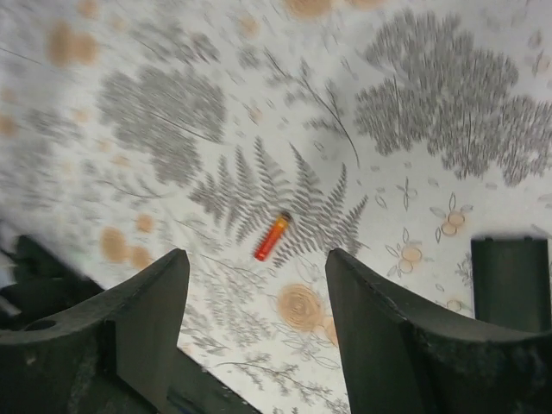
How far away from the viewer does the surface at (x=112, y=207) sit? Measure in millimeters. ~382 mm
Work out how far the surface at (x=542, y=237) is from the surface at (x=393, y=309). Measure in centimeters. ~19.2 cm
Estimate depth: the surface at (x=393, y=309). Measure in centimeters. ~8.6 cm
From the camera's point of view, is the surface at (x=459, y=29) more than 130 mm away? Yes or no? yes
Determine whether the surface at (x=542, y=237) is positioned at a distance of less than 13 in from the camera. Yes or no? yes
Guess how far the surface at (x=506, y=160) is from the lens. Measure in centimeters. ~22.9 cm
